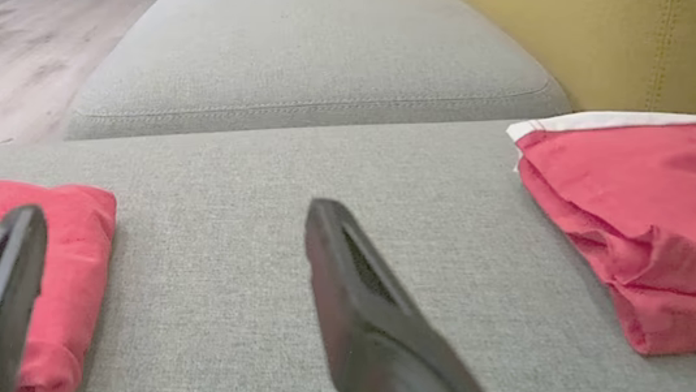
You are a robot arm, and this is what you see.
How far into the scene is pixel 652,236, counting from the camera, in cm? The scene depth at pixel 652,236 is 27.7 cm.
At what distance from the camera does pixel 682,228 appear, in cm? Pixel 682,228 sits 29.1 cm from the camera.
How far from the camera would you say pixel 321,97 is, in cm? Pixel 321,97 lies at roughly 67.3 cm from the camera.
